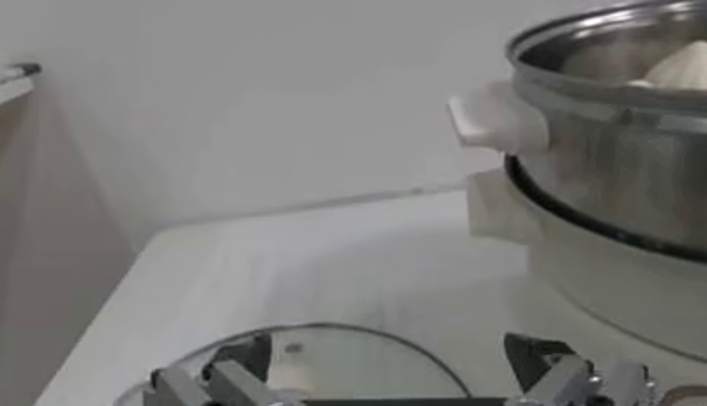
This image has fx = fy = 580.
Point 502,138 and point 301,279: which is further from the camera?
point 301,279
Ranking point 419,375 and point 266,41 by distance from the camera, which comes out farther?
point 266,41
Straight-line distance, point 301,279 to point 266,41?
10.6 in
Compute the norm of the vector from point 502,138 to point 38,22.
22.3 in
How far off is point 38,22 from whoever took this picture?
25.1 in
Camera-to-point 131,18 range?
25.0 in
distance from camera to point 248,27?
25.2 in
